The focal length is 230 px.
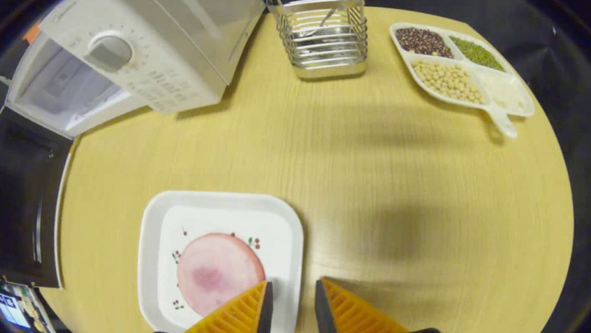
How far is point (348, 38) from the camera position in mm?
168

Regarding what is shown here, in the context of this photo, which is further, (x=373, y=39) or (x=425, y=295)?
(x=373, y=39)

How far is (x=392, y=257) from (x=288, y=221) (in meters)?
0.079

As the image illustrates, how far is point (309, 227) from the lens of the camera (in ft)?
0.497

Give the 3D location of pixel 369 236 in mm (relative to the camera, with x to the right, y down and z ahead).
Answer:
(51, 52, 139)

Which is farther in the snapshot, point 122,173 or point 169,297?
point 122,173

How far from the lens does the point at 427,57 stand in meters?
0.169

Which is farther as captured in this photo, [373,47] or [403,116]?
[373,47]

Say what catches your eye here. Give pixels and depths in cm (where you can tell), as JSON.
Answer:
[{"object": "open door", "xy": [19, 198]}, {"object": "wire cutlery holder", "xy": [318, 33]}, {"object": "white square plate", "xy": [171, 219], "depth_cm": 18.0}]

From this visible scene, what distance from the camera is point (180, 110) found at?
0.207 m

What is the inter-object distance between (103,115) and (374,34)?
1.324 feet

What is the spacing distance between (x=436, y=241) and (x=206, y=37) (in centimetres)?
26.6

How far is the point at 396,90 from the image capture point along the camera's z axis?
0.177 m

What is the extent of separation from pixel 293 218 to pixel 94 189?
1.079ft

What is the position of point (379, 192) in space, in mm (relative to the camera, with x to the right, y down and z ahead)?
(59, 19, 149)

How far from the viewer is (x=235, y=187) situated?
0.178 metres

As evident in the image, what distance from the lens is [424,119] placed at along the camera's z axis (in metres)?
0.161

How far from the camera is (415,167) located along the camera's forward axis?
0.149 metres
